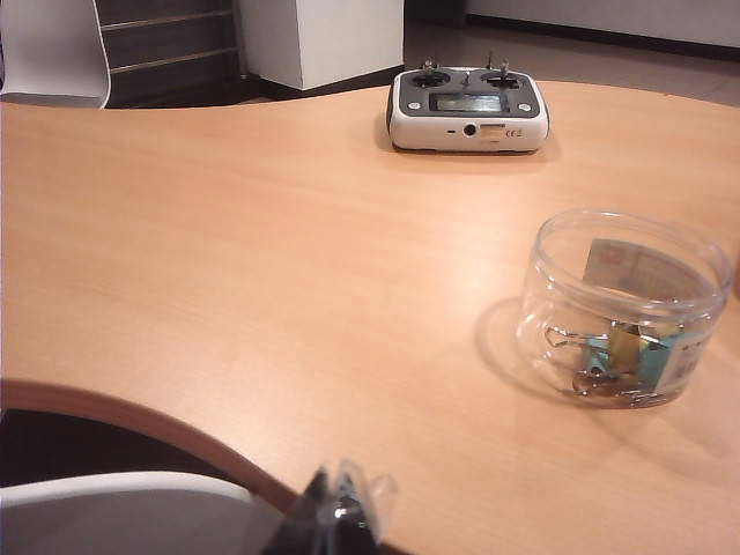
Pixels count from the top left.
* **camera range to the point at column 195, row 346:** 31.5cm
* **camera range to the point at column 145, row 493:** 21.0cm
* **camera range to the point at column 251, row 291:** 36.2cm
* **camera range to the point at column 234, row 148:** 59.1cm
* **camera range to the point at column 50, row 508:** 19.2cm
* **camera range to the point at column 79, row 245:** 41.4cm
